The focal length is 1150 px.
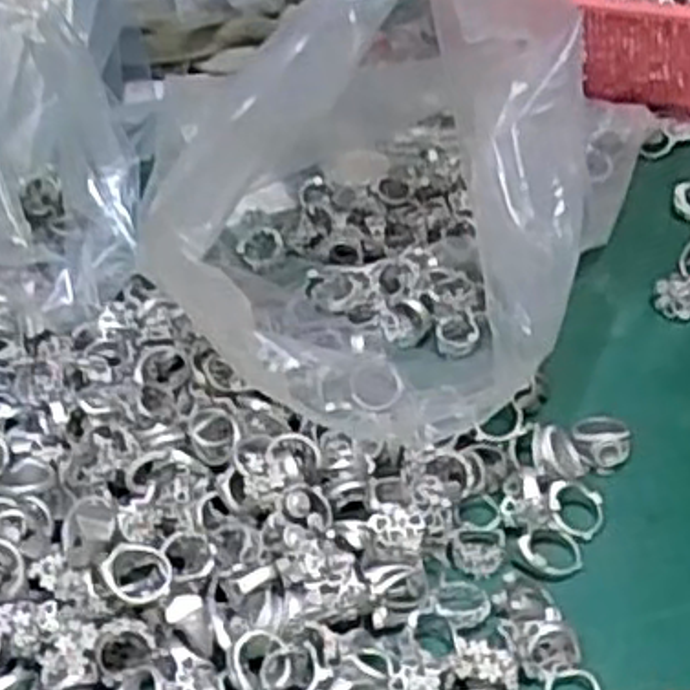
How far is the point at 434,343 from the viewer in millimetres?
571

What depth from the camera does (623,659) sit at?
1.374ft

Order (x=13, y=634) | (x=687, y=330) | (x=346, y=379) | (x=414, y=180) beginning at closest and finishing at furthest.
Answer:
(x=13, y=634) → (x=346, y=379) → (x=687, y=330) → (x=414, y=180)

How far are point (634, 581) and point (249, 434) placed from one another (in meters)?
0.164

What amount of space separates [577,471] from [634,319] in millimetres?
128

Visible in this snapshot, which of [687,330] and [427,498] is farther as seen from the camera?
[687,330]

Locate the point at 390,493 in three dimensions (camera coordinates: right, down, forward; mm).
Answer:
(19, 61, 471)

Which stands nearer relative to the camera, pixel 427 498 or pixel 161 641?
pixel 161 641

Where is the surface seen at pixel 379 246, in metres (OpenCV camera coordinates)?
(0.019, -0.054, 0.633)

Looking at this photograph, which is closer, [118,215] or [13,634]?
[13,634]

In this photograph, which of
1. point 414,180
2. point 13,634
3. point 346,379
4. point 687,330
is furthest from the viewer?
point 414,180

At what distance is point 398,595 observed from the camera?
1.443ft

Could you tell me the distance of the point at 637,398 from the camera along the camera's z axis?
21.05 inches

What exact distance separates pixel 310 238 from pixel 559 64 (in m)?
0.188

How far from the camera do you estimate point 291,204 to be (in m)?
0.677

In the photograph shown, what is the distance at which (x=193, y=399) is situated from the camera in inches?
20.28

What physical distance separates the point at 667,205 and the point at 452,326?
0.171m

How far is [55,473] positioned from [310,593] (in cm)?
11.7

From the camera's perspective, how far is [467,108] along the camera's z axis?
0.719 metres

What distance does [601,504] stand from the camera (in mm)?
478

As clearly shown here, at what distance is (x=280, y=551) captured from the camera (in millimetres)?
429

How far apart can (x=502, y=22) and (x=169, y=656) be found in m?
0.298

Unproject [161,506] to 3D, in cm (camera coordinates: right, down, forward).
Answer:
(-7.4, 6.5, 45.9)
